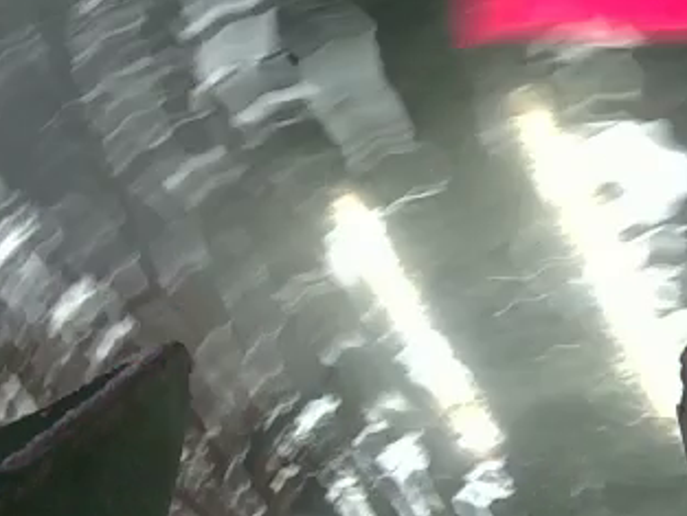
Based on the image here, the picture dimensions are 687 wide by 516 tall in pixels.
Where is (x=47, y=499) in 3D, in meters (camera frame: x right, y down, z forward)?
(-0.033, 0.027, 0.101)

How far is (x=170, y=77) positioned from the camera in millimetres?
380

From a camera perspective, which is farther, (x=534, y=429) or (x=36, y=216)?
(x=36, y=216)

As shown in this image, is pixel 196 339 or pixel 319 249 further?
pixel 196 339

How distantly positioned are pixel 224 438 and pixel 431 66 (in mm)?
249

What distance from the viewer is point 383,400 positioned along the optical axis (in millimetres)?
402

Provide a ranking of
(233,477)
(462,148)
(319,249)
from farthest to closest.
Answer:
(233,477) > (319,249) > (462,148)

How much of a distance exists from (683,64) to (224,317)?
0.821ft

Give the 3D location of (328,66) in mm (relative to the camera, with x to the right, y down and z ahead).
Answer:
(-5, -74, 338)

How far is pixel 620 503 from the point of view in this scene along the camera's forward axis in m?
0.36

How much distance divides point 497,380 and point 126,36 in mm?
219

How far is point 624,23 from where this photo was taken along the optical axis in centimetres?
23.4

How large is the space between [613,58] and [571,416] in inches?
5.96

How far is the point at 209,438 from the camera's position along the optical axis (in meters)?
0.48

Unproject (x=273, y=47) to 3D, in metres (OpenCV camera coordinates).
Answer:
(-0.027, -0.084, 0.346)

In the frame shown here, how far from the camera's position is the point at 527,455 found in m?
0.37

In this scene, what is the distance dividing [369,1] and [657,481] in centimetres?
22.4

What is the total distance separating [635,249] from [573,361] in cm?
5.8

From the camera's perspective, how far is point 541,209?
317 millimetres

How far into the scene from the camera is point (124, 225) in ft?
1.43

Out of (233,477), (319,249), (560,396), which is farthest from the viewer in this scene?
(233,477)

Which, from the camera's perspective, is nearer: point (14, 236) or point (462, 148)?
point (462, 148)

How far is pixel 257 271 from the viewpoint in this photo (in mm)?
405
